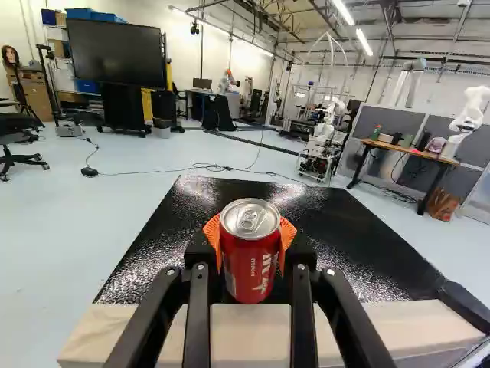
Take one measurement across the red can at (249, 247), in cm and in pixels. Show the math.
Physical size ≈ 11.2 cm
Endpoints: (249, 198), (249, 303)
Size in the image = 303 - 198 = 105 px
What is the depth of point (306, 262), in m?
0.136
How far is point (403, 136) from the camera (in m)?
2.573
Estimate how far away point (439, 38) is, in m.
5.523
